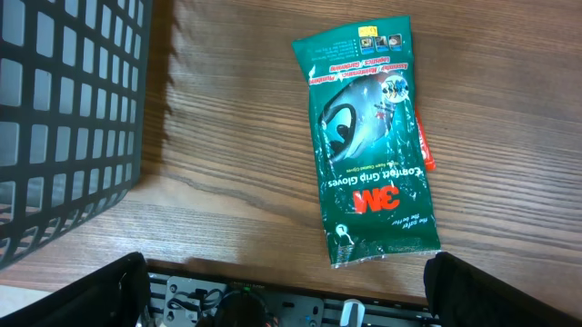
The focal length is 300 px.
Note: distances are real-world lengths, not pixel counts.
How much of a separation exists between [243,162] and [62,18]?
0.745 ft

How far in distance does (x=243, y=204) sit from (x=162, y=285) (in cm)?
14.3

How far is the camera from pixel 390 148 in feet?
1.173

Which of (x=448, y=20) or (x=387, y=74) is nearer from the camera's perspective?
(x=387, y=74)

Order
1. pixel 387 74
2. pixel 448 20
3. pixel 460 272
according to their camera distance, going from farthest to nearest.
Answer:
pixel 448 20
pixel 387 74
pixel 460 272

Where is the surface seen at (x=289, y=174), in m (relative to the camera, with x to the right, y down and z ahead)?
(-0.003, 0.014, 0.385)

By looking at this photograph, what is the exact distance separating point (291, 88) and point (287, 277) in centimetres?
24.9

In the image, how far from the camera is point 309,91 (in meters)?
0.352

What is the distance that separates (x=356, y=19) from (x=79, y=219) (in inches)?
14.67

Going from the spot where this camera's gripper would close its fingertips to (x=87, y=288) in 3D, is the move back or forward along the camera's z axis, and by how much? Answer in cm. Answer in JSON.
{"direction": "back", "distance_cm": 2.6}

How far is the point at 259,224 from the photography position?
1.277 feet

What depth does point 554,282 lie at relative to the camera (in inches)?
15.31

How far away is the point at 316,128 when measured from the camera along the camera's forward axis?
0.359m

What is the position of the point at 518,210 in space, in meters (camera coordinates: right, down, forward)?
(0.298, 0.061, 0.384)

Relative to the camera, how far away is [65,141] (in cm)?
22.5

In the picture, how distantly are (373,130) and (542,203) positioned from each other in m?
0.250

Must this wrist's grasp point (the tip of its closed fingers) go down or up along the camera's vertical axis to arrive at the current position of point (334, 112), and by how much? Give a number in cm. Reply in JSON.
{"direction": "up", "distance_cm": 9.5}

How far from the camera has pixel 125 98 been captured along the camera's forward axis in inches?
12.32

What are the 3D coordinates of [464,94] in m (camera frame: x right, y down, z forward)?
(0.221, -0.090, 0.376)

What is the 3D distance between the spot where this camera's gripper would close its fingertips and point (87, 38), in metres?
0.258

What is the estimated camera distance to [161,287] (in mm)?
372

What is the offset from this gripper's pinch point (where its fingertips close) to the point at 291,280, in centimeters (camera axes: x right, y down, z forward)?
(0.0, 12.2, 29.8)

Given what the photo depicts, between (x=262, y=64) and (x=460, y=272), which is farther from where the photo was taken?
(x=262, y=64)

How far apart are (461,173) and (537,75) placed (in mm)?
157

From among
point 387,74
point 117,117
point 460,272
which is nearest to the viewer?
point 460,272

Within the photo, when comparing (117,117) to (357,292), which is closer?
(117,117)

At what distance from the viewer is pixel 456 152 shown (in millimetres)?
381
